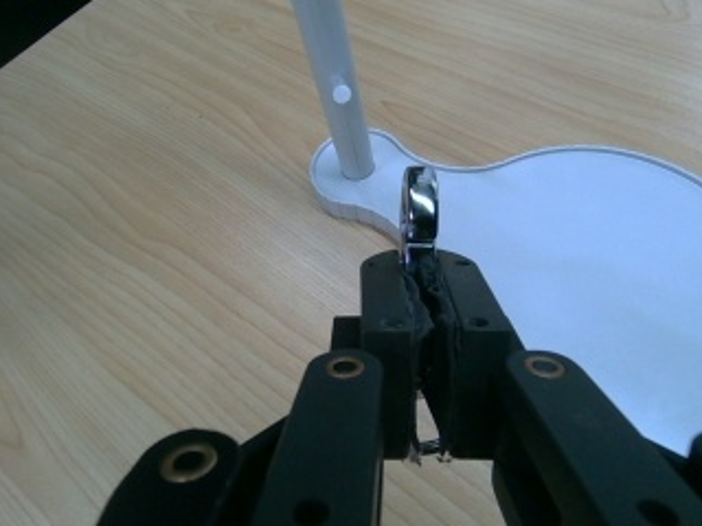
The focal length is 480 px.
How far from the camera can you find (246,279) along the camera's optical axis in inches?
10.91

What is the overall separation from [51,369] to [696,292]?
337 millimetres

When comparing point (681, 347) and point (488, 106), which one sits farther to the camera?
point (488, 106)

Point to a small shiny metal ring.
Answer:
(415, 209)

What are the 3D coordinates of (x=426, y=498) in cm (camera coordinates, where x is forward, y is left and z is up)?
(20.7, -3.3, -10.4)

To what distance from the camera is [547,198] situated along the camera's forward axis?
0.826 feet

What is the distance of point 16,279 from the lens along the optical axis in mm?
309

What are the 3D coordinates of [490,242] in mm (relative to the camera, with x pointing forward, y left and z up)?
(245, -73, 11)

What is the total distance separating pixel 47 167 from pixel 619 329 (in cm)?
38.4

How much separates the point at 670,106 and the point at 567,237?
12.5cm

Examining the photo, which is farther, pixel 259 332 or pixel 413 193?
pixel 259 332

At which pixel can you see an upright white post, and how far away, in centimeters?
(334, 90), 22.3 centimeters

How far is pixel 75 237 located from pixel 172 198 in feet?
0.219

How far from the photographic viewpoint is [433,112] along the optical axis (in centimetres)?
31.1

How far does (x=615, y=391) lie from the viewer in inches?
7.89

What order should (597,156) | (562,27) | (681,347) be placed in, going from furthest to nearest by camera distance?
(562,27) > (597,156) > (681,347)

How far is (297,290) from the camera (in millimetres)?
268

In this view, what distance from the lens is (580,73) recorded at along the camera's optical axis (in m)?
0.305

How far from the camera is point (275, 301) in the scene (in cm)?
26.7
